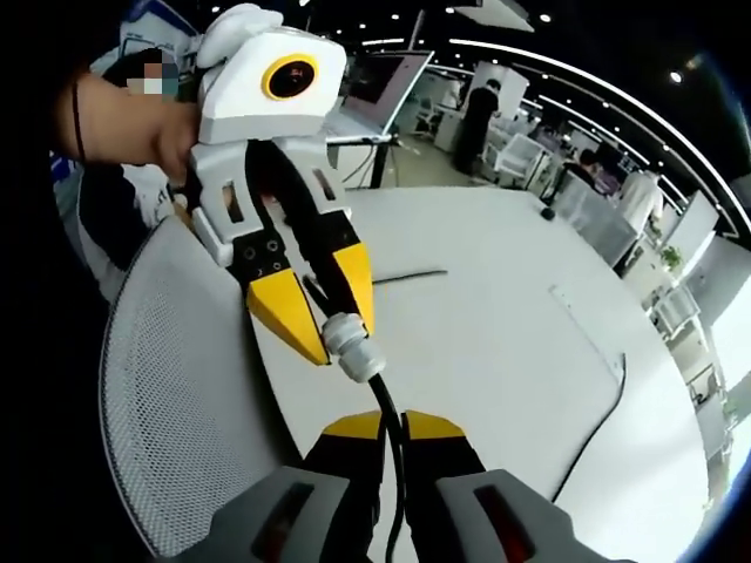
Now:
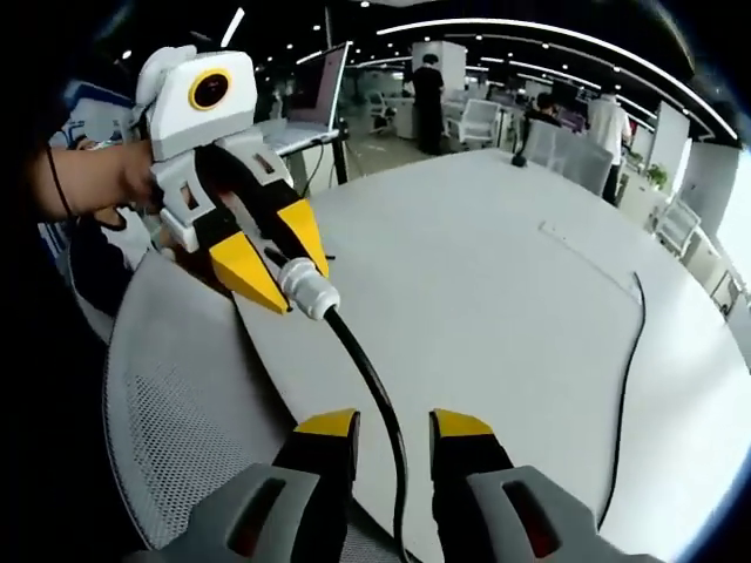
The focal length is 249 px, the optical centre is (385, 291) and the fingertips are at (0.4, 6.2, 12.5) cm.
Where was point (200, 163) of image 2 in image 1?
[250, 160]
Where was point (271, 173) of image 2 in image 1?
[331, 199]
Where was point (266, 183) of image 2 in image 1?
[325, 212]
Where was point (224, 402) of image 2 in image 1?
[221, 396]
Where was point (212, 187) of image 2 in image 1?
[258, 190]
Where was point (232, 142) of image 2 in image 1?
[294, 146]
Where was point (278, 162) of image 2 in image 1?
[339, 184]
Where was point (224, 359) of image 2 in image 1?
[226, 348]
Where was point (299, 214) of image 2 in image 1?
[356, 260]
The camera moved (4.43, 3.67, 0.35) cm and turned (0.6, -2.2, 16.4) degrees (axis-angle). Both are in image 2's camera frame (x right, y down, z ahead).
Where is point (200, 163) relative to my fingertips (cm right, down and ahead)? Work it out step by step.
Same point in image 1: (250, 160)
Lens distortion: too large to triangulate
Depth ≈ 13.1 cm
Right of the camera ≈ -14.2 cm
Down from the camera ≈ -9.7 cm
From the fingertips = (right, down, depth) - fingertips = (-14.2, -9.7, 13.1) - (0.4, 6.2, 12.5) = (-14.6, -15.9, 0.6) cm
Between the fingers? no
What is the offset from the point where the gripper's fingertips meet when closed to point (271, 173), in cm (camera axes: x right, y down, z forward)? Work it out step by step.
Same point in image 1: (331, 199)
Lens distortion: too large to triangulate
Depth ≈ 14.0 cm
Right of the camera ≈ -7.6 cm
Down from the camera ≈ -7.9 cm
From the fingertips = (right, down, depth) - fingertips = (-7.6, -7.9, 14.0) - (0.4, 6.2, 12.5) = (-8.0, -14.1, 1.5) cm
Between the fingers? no
